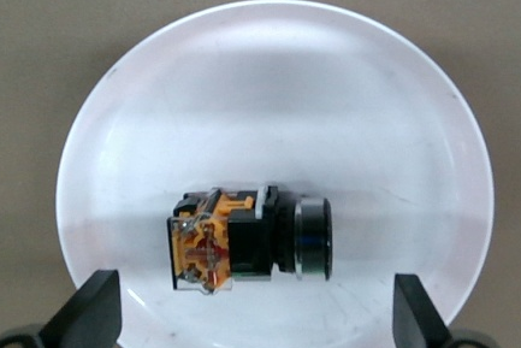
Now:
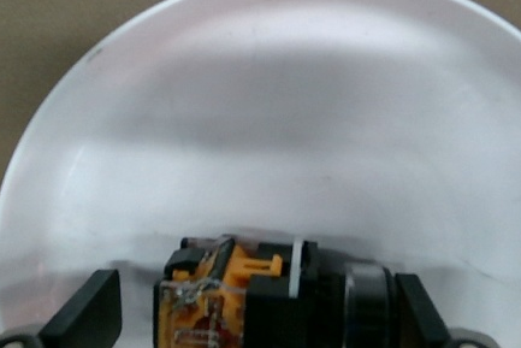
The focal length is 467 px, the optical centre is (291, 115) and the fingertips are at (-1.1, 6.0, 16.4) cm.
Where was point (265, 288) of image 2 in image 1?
[240, 216]
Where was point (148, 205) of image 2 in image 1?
[158, 172]
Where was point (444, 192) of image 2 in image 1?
[364, 142]
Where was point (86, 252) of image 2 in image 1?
[118, 210]
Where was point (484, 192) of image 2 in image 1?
[391, 140]
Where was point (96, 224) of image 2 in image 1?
[124, 190]
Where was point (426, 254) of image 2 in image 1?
[357, 187]
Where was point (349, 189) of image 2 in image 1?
[297, 146]
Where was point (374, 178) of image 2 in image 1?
[314, 137]
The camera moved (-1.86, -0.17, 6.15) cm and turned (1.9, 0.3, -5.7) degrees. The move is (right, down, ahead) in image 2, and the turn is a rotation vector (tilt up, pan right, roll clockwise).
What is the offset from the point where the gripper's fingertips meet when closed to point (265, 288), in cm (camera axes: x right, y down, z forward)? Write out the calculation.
In image 1: (240, 216)
Lens distortion: small
Corrected for the turn = (240, 216) rotated by (-1.9, -0.3, 5.7) degrees = (226, 227)
Parallax in y = 227 - 288 = -61 px
Pixels from centre = 227 - 115 = 112 px
Depth = (focal length * move down - pixels from centre * move ahead) / parallax = (467 * (-0.17) - 112 * 6.15) / (-61) = (-79.39 - 688.8) / (-61) = -768.19 / (-61) = 12.6 cm
Right of the camera = (x - centre x) * depth / focal length = (265 - 291) * 12.6 / 467 = -0.7 cm
Down from the camera = (y - centre y) * depth / focal length = (288 - 115) * 12.6 / 467 = 4.7 cm
Offset = (right, down, depth) - fingertips = (-0.7, 4.7, 12.6) - (-1.1, 6.0, 16.4) = (0.4, -1.3, -3.8) cm
Between the fingers? maybe
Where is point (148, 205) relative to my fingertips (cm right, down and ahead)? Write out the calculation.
In image 1: (158, 172)
Lens distortion: small
Corrected for the turn = (158, 172) rotated by (-1.9, -0.3, 5.7) degrees = (149, 174)
Parallax in y = 174 - 205 = -31 px
Pixels from centre = 174 - 115 = 59 px
Depth = (focal length * move down - pixels from centre * move ahead) / parallax = (467 * (-0.17) - 59 * 6.15) / (-31) = (-79.39 - 362.85) / (-31) = -442.24 / (-31) = 14.3 cm
Right of the camera = (x - centre x) * depth / focal length = (148 - 291) * 14.3 / 467 = -4.4 cm
Down from the camera = (y - centre y) * depth / focal length = (205 - 115) * 14.3 / 467 = 2.8 cm
Offset = (right, down, depth) - fingertips = (-4.4, 2.8, 14.3) - (-1.1, 6.0, 16.4) = (-3.3, -3.2, -2.1) cm
Between the fingers? no
